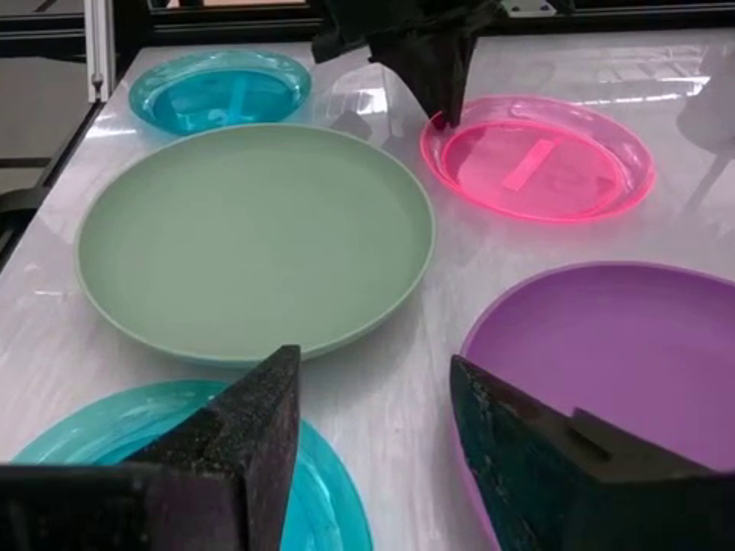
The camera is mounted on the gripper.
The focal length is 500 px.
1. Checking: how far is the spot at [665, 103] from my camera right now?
~0.423 m
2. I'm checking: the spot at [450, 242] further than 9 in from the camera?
yes
